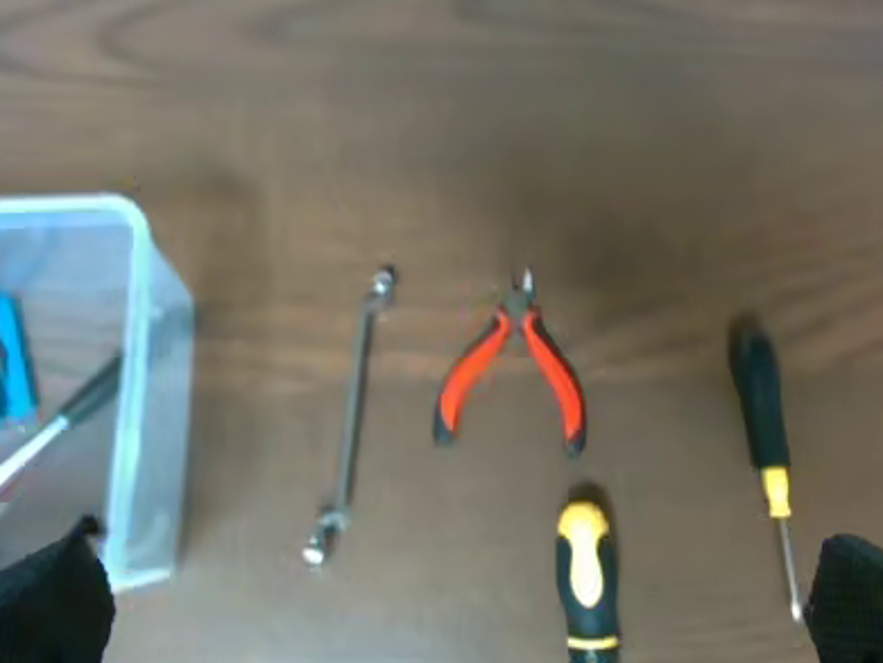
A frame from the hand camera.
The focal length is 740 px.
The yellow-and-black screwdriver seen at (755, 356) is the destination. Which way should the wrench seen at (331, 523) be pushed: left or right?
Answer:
right
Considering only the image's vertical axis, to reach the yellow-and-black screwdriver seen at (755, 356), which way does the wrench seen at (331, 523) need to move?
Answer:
up
